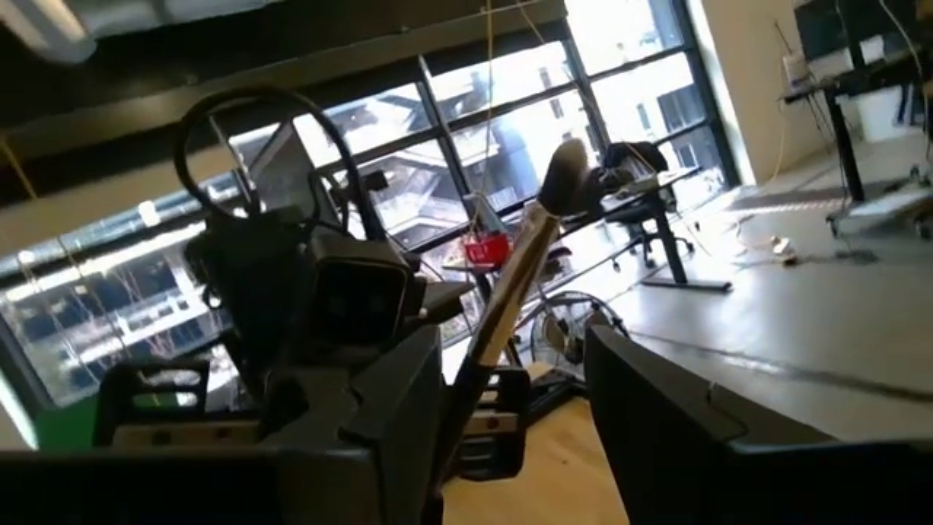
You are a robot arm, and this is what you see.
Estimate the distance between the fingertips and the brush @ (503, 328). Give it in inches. 0.2 inches.
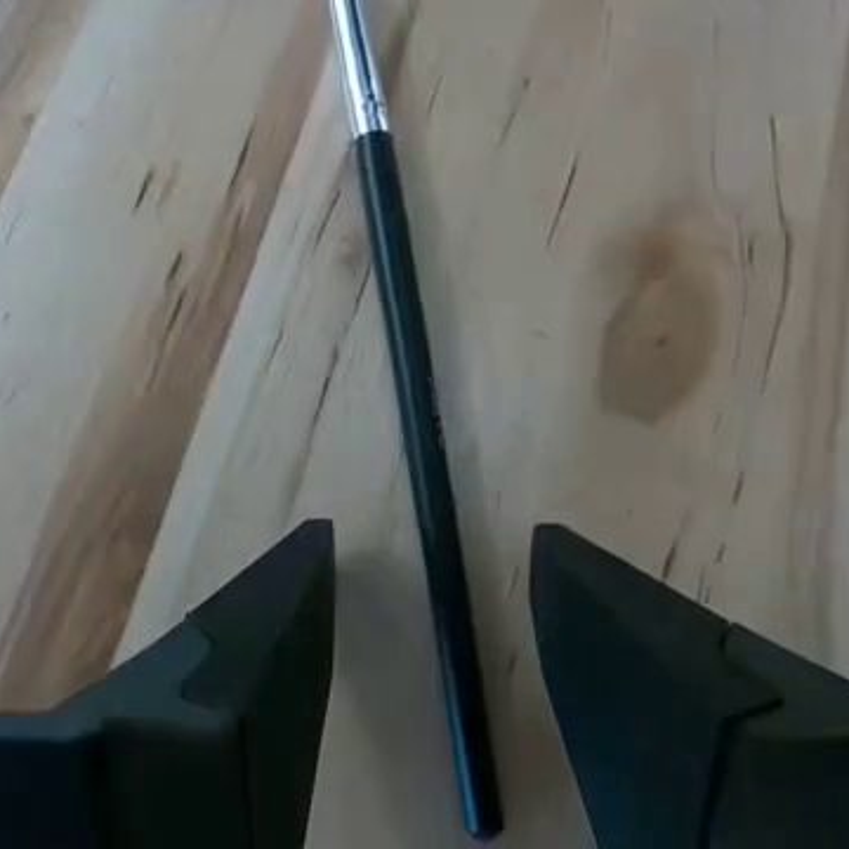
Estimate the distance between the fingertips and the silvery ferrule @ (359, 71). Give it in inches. 3.3 inches.
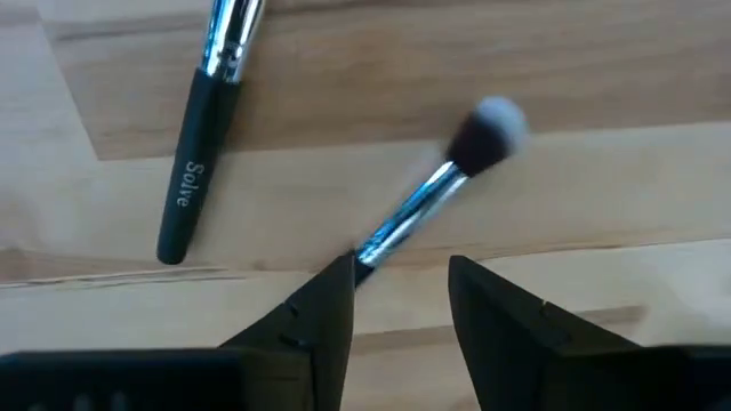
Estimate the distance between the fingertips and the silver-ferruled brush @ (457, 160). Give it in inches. 1.8 inches.
